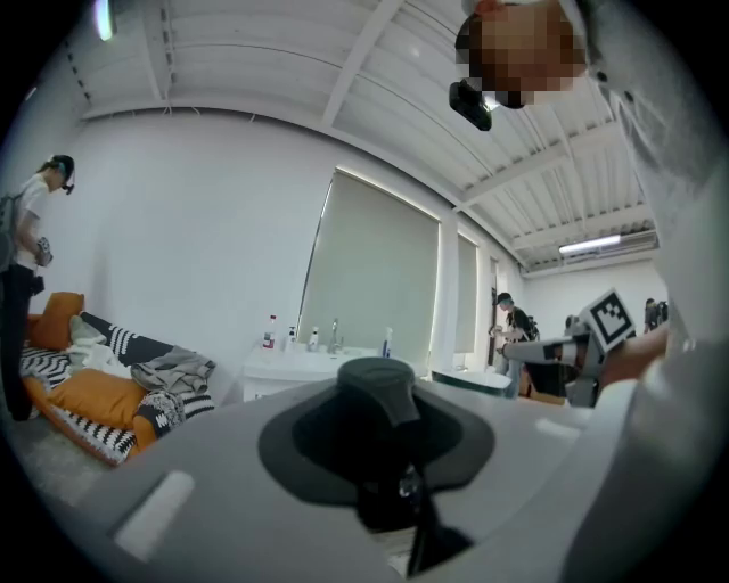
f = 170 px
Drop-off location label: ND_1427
**closest to cam between the spot at column 423, row 319 and the spot at column 268, row 355? Reply in plain English.**
It looks like the spot at column 268, row 355 is nearer.

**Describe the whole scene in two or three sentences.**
A fisheye view shows a white-walled room with a beamed ceiling, strip lights and tall windows covered by pale blinds. On the left, a person stands beside a sofa with orange cushions and black-and-white patterned fabric, while bottles and a faucet sit on a white counter by the wall. A person with a blurred face leans in close at the upper right, a gripper-like device with a black-and-white square tag is on the right, and other people are in the background.

**How much farther from the viewer is the spot at column 464, row 145 than the spot at column 422, row 368? Reply in plain English.**
Close to 36.3 centimeters.

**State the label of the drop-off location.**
ND_1427

**Which is the closer of the two, the spot at column 239, row 336 or the point seen at column 305, row 366? Reply in plain English.**
The point seen at column 305, row 366.

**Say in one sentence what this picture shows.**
It shows a wide-angle view of a bright room where several people, some wearing head-mounted gear, stand around a sofa, a counter with bottles and a device with a square tag.

